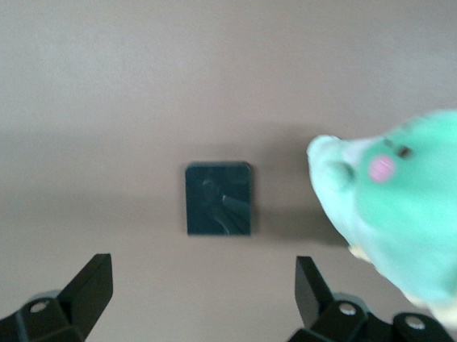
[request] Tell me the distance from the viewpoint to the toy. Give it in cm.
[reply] 17.9 cm.
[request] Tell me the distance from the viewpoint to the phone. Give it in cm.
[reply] 34.8 cm.
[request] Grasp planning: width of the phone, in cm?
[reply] 7.5 cm.
